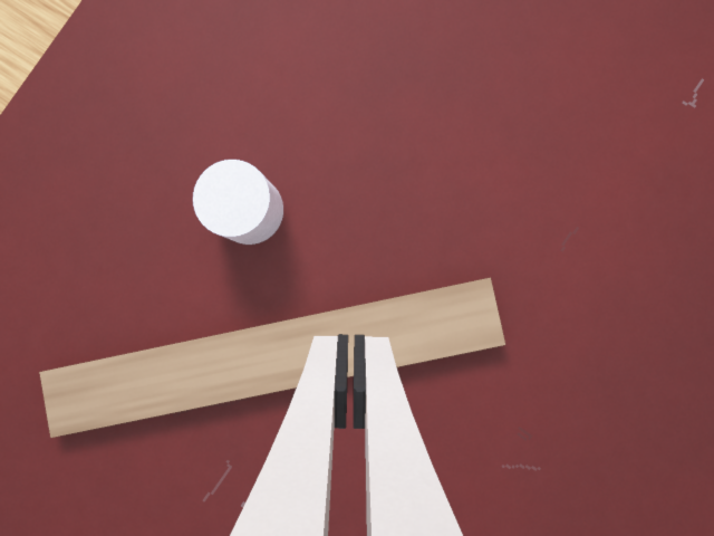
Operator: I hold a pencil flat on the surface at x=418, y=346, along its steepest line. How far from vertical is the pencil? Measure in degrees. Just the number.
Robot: 90
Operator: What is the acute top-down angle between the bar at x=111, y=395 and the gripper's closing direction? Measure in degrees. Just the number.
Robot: 13
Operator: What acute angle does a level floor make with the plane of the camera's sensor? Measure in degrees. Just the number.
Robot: 5
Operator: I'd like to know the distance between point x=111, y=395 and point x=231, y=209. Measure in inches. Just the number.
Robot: 2.6
